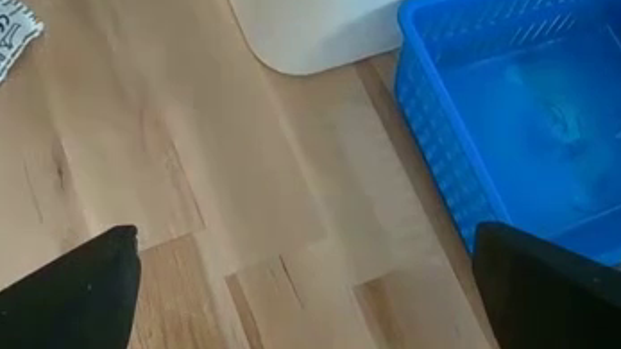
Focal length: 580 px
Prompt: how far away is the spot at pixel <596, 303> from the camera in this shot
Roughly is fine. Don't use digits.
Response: Eight centimetres.

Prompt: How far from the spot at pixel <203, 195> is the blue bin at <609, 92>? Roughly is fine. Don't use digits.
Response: Twenty centimetres.

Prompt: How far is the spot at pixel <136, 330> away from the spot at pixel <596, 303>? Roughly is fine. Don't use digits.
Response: Eighteen centimetres.

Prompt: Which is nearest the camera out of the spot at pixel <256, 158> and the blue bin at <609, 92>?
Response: The spot at pixel <256, 158>.

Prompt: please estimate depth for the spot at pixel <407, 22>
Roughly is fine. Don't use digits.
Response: Twenty-one centimetres.

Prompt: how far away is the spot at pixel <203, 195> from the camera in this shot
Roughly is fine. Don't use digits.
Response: Twenty-four centimetres.

